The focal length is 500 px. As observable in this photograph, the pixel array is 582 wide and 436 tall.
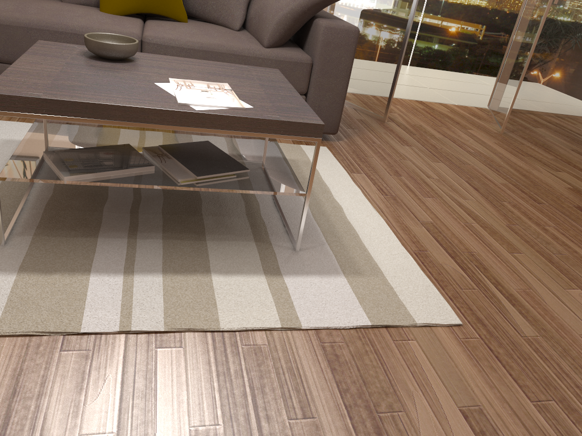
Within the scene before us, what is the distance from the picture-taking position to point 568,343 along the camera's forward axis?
1.85 meters

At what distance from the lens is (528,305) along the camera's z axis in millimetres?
2028

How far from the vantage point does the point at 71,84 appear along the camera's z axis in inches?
69.1

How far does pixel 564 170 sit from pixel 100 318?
3505mm

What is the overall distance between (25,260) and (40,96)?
22.2 inches

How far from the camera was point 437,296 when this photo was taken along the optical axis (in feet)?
6.45

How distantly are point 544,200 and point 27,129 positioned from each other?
3.06 meters

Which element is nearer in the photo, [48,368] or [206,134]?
[48,368]

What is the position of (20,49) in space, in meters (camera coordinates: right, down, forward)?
(-1.46, -0.91, 2.73)

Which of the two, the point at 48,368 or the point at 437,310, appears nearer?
the point at 48,368

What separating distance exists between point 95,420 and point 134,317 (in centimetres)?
38

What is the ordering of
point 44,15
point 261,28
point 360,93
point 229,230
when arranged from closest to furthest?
point 229,230, point 44,15, point 261,28, point 360,93

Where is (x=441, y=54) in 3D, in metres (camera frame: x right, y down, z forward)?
(2.50, -2.72, 8.35)

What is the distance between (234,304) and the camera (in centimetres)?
171

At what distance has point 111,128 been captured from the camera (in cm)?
225

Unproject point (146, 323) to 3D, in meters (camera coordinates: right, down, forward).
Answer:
(-0.45, 0.33, 1.56)

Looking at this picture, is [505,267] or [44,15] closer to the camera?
[505,267]

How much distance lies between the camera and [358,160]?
127 inches

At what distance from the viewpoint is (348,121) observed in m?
3.97

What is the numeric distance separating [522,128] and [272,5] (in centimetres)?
286

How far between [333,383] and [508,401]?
543 millimetres

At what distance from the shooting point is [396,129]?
3.99 meters

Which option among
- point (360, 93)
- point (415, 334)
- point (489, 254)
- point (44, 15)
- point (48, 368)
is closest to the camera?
point (48, 368)
